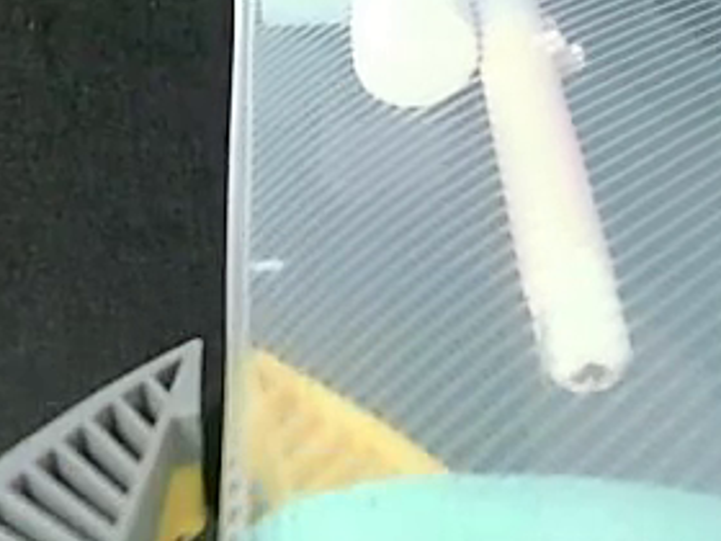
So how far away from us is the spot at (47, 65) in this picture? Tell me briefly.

26.5 cm or so.

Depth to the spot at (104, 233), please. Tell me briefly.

Close to 27.0 cm.

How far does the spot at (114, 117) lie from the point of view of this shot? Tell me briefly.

About 26.7 cm.

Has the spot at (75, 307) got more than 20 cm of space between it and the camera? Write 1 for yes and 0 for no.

1

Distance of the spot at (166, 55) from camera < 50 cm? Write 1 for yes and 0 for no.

1

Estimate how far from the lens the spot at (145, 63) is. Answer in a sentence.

It's roughly 26.5 cm from the lens.

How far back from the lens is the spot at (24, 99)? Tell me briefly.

Roughly 26.7 cm from the viewpoint.

